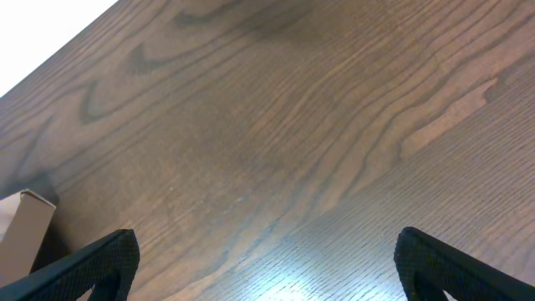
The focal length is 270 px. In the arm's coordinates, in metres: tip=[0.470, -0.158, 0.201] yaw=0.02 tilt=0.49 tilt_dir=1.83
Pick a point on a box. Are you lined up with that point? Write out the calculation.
Box: at (27, 210)
Spot straight below the gripper: (289, 190)
Gap right in the image ~ -0.291 m
Gap up in the image ~ -0.025 m
Image right, in the arm's axes = (cos(yaw), sin(yaw)) = (cos(0.02), sin(0.02)) = (1.000, 0.020)
Image up, in the arm's axes = (-sin(yaw), cos(yaw)) = (-0.020, 1.000)
Move = gap right * image right + gap up * image up = -0.291 * (1.000, 0.020) + (-0.025) * (-0.020, 1.000) = (-0.290, -0.031) m
New position = tip + move = (0.470, -0.158) + (-0.290, -0.031) = (0.180, -0.189) m
Distance to move = sqrt((-0.290)**2 + (-0.031)**2) = 0.292 m
Lined up (within 0.02 m)? 0.292 >= 0.02, so no
